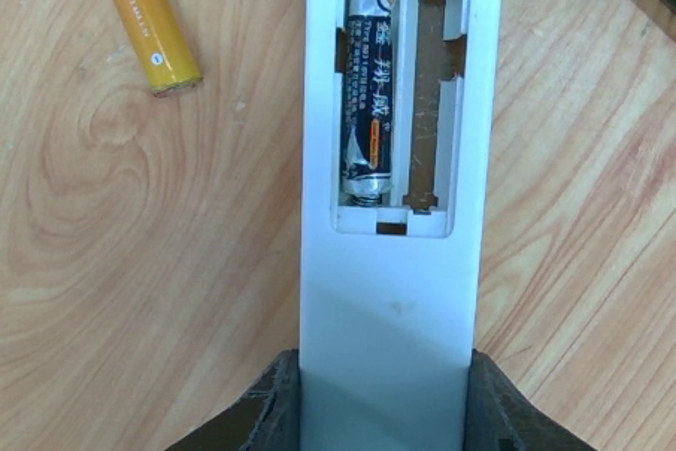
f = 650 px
does the white remote at [388, 291] fall within 7 cm of gripper tips
Return a boolean.
true
